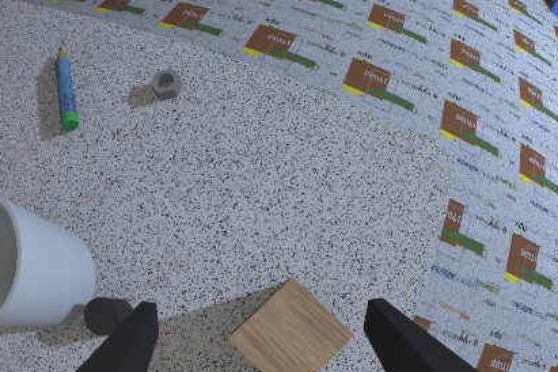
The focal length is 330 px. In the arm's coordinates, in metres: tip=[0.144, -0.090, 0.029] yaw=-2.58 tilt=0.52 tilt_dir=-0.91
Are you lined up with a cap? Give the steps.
Cap: pixel (105, 314)
Going straight down, the gripper lands at: (260, 311)
Error right in the picture ~ -0.104 m
Error up in the picture ~ -0.009 m
Picture right, in the arm's axes = (cos(yaw), sin(yaw)) = (cos(-2.58), sin(-2.58)) = (-0.846, -0.533)
Picture up, in the arm's axes = (-sin(yaw), cos(yaw)) = (0.533, -0.846)
Move = error right * picture right + error up * picture up = -0.104 * (-0.846, -0.533) + (-0.009) * (0.533, -0.846) = (0.083, 0.063) m
Target = tip + move = (0.144, -0.090) + (0.083, 0.063) = (0.227, -0.027) m
Length of the move = sqrt(0.083**2 + 0.063**2) = 0.104 m
Lined up (within 0.02 m)? 0.104 >= 0.02, so no
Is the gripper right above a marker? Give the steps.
Marker: pixel (65, 93)
Going straight down, the gripper lands at: (260, 311)
Error right in the picture ~ -0.185 m
Error up in the picture ~ 0.187 m
Picture right, in the arm's axes = (cos(yaw), sin(yaw)) = (cos(-2.58), sin(-2.58)) = (-0.846, -0.533)
Picture up, in the arm's axes = (-sin(yaw), cos(yaw)) = (0.533, -0.846)
Move = error right * picture right + error up * picture up = -0.185 * (-0.846, -0.533) + 0.187 * (0.533, -0.846) = (0.256, -0.060) m
Target = tip + move = (0.144, -0.090) + (0.256, -0.060) = (0.400, -0.150) m
Length of the move = sqrt(0.256**2 + (-0.060)**2) = 0.263 m
Lined up (within 0.02 m)? 0.263 >= 0.02, so no
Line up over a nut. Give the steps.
Nut: pixel (164, 79)
Going straight down, the gripper lands at: (260, 311)
Error right in the picture ~ -0.086 m
Error up in the picture ~ 0.202 m
Picture right, in the arm's axes = (cos(yaw), sin(yaw)) = (cos(-2.58), sin(-2.58)) = (-0.846, -0.533)
Picture up, in the arm's axes = (-sin(yaw), cos(yaw)) = (0.533, -0.846)
Move = error right * picture right + error up * picture up = -0.086 * (-0.846, -0.533) + 0.202 * (0.533, -0.846) = (0.180, -0.125) m
Target = tip + move = (0.144, -0.090) + (0.180, -0.125) = (0.324, -0.215) m
Length of the move = sqrt(0.180**2 + (-0.125)**2) = 0.219 m
Already lined up (within 0.02 m)? 0.219 >= 0.02, so no
